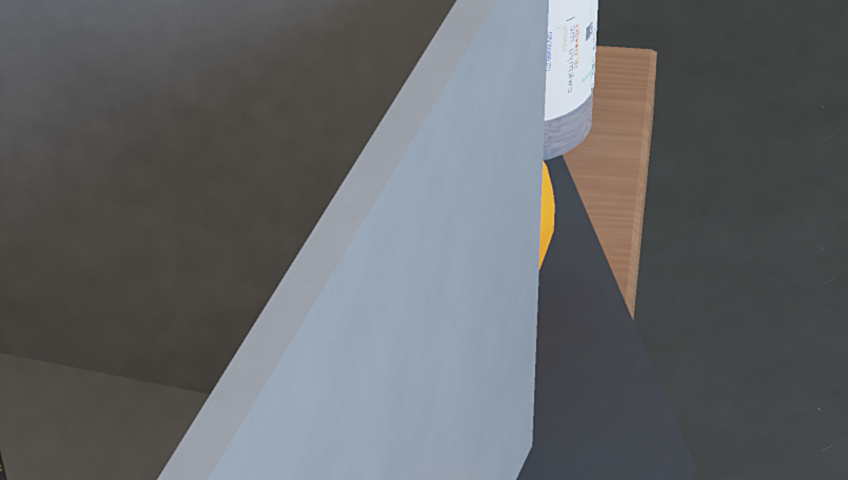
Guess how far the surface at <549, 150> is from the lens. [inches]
Around 41.6 inches
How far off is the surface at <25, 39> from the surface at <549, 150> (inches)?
Around 8.6 inches
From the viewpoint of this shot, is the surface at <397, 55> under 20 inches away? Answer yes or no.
No
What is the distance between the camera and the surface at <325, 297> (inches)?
Around 27.3 inches
